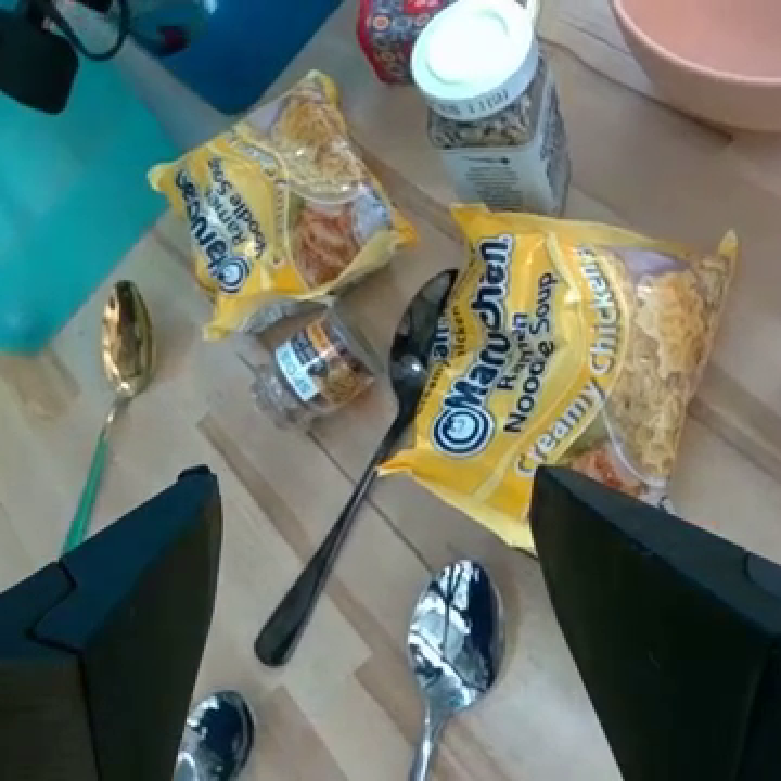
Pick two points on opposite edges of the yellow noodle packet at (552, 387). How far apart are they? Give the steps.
Real size ≈ 13.1 cm
Opposite edges: (509, 542), (597, 225)
Apparent size = sqrt((597 - 509)^2 + (542 - 225)^2) = 329 px
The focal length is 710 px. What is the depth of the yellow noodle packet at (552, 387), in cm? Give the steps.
Distance from the camera = focal length * real size / apparent size = 710 * 13.1 / 329 = 28.3 cm
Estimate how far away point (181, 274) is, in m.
0.427
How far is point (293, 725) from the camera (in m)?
0.322
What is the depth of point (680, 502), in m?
0.280
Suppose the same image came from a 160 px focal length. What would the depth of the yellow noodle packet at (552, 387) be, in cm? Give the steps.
Distance from the camera = focal length * real size / apparent size = 160 * 13.1 / 329 = 6.4 cm
